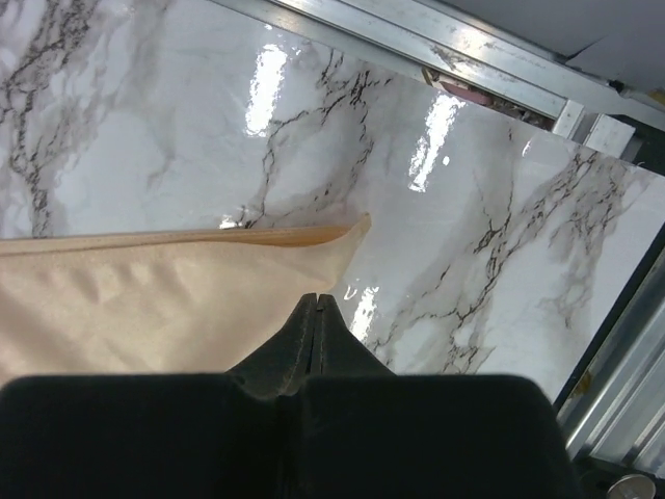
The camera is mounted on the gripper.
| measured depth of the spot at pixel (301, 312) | 4.9 in |
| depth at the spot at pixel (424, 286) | 8.0 in |
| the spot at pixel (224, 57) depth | 6.5 in |
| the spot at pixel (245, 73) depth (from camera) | 6.6 in |
